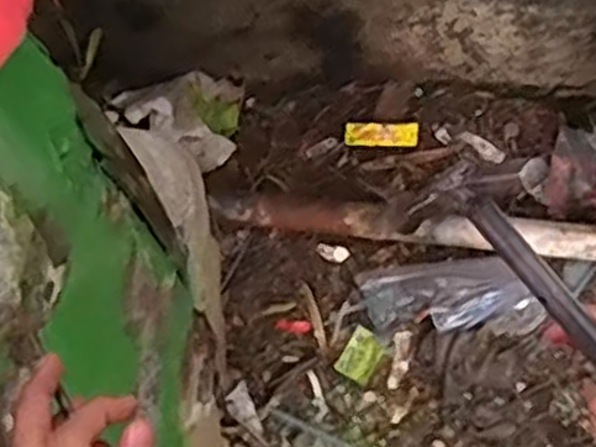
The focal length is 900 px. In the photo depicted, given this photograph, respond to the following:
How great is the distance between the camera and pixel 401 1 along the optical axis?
1.348 meters

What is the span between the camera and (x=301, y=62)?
5.039 ft

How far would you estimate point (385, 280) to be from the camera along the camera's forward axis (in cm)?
146.2

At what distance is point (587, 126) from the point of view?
1.426 meters

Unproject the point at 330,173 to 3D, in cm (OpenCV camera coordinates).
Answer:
(5.7, -8.7, 154.3)

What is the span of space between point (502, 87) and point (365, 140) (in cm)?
25.0

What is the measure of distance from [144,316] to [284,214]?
73.8cm

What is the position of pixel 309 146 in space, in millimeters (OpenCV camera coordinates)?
(21, -135, 1552)

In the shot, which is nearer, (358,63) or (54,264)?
(54,264)

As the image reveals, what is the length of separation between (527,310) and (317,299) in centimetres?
33.5

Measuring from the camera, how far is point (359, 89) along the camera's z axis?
1536 millimetres

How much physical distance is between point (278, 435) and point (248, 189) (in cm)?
40.2

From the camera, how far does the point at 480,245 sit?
55.42 inches

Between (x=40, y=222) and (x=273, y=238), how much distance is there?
958 millimetres

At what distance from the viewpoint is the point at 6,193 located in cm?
51.2

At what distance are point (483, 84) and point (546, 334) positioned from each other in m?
0.426

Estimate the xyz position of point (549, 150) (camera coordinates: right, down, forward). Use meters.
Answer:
(0.427, -0.124, 1.482)

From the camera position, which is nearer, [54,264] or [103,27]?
[54,264]

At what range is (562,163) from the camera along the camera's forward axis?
143.7 centimetres

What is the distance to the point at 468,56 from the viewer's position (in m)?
1.432
